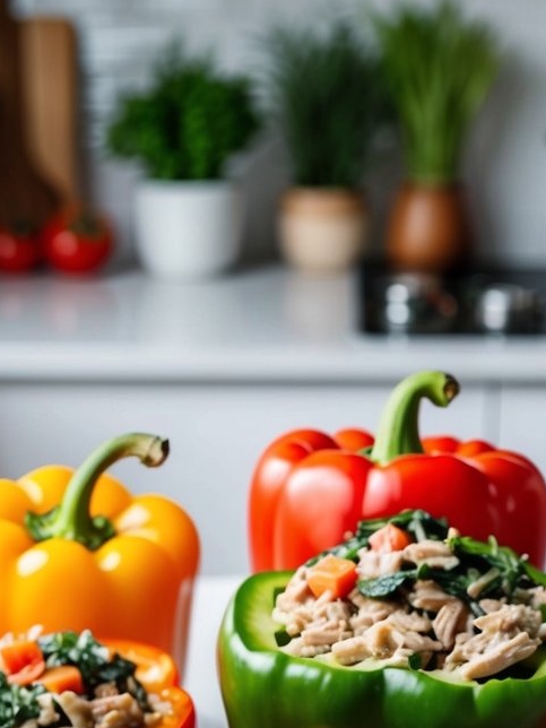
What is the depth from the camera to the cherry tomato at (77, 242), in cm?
198.0
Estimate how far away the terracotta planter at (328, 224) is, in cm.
201.5
